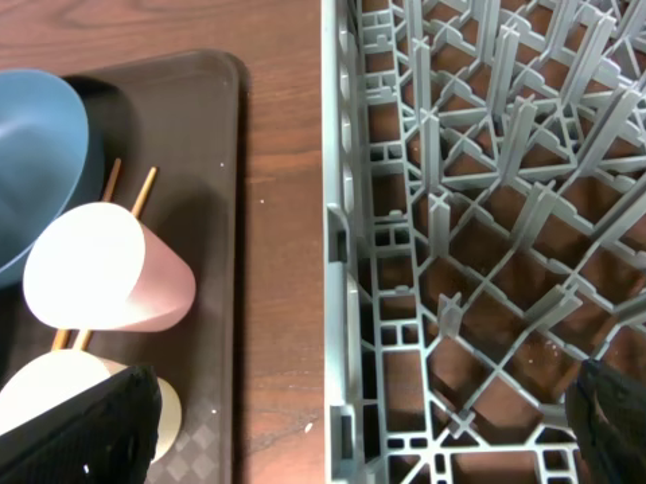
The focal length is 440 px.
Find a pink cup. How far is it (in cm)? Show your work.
Location: (109, 281)
Edges: (107, 330), (111, 204)
Size in the image = sqrt((111 - 107)**2 + (330 - 204)**2) = 126 px
Real size ~ 7.6 cm
Depth = focal length * real size / size in the image = 440 * 7.6 / 126 = 26.5 cm
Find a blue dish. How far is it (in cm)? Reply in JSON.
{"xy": [16, 152], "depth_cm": 39.9}
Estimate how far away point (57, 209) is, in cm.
37.2
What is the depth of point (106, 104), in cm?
40.7
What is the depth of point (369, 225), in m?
0.30
